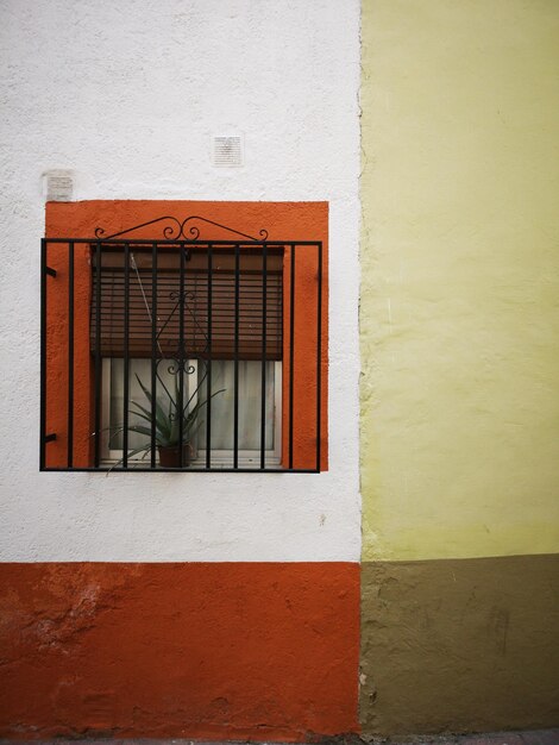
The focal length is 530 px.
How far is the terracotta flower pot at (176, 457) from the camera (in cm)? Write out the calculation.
Opposite edges: (157, 455), (191, 455)
True size ≈ 19.3 cm
Size in pixels = 191 − 157 = 34 px
Depth = focal length × true size ÷ size in pixels = 530 × 19.3 ÷ 34 = 300.9 cm
